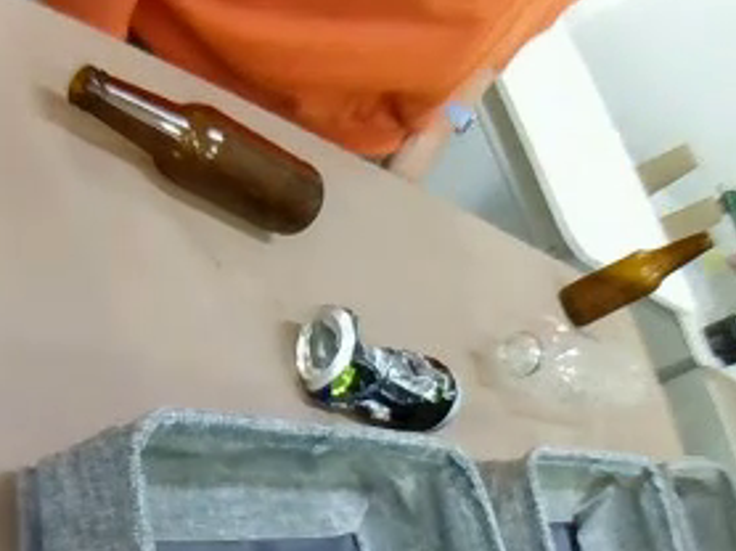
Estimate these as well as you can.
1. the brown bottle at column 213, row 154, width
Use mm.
53
